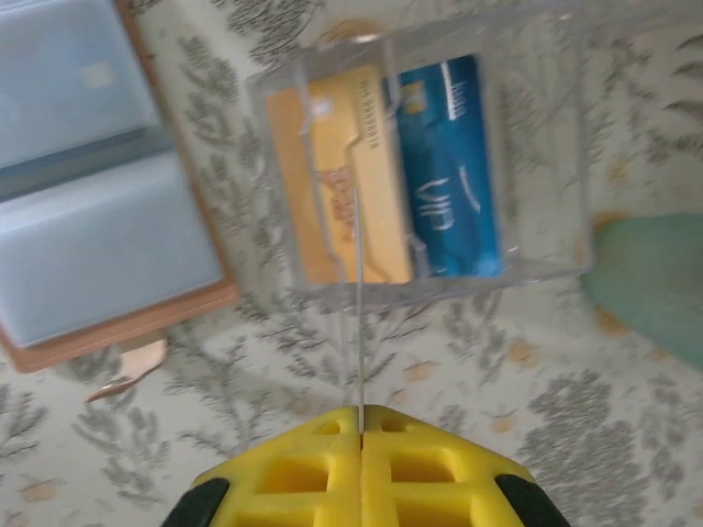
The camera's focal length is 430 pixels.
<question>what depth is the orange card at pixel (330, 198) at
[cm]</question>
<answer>About 18.4 centimeters.</answer>
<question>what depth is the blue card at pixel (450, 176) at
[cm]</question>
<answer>About 17.0 centimeters.</answer>
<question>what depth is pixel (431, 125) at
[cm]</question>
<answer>About 16.8 centimeters.</answer>
